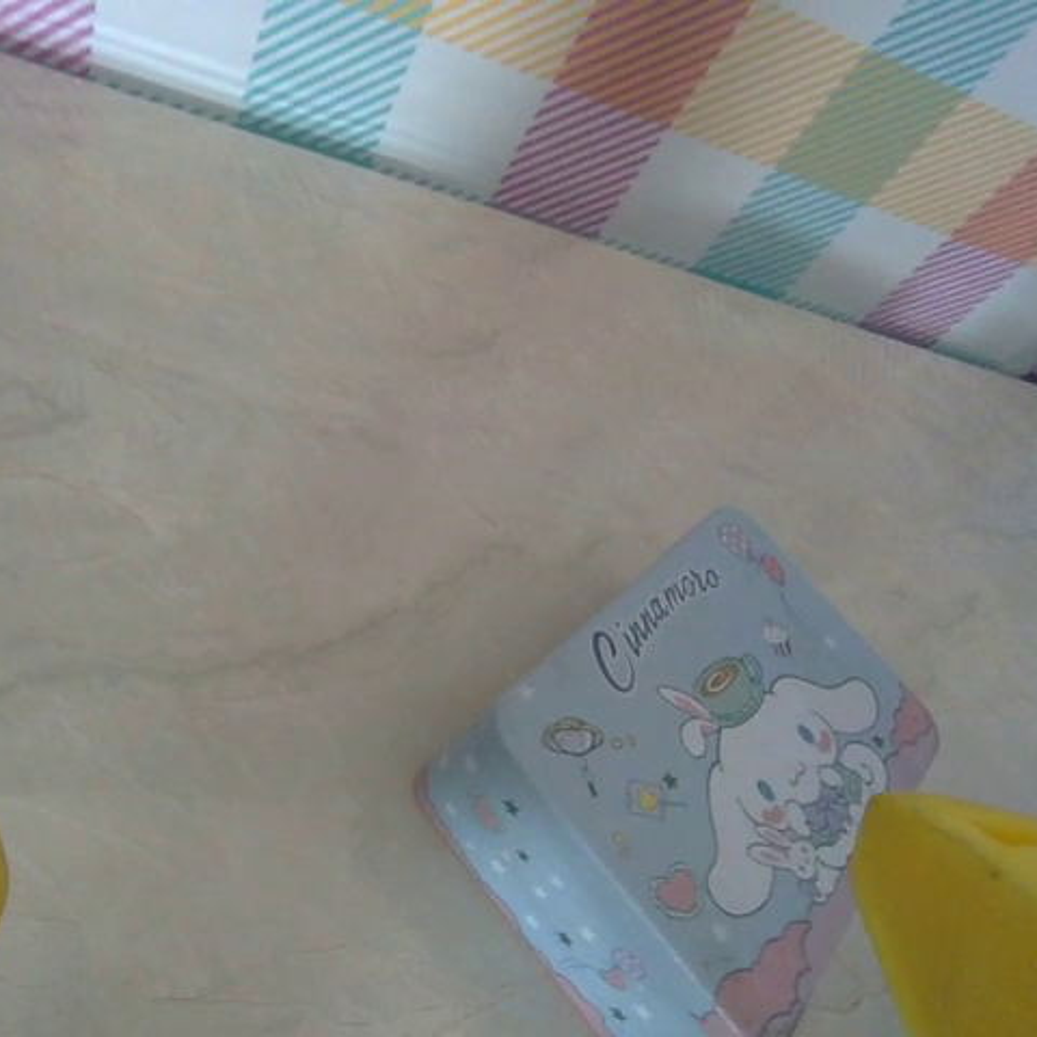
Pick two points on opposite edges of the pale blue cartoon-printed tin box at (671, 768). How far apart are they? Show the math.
Physical size ≈ 12.8 cm
Edge pixels: (562, 644), (830, 950)
Apparent size = √((830 − 562)² + (950 − 644)²) = 407 px
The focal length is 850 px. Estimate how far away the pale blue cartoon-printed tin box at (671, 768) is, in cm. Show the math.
Distance = focal length × physical size / apparent size = 850 × 12.8 / 407 = 26.7 cm
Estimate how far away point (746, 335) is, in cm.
60.2
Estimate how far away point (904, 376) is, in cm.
66.3
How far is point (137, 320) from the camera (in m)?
0.395
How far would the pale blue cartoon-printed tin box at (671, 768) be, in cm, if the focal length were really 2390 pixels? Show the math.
Distance = focal length × physical size / apparent size = 2390 × 12.8 / 407 = 75.2 cm
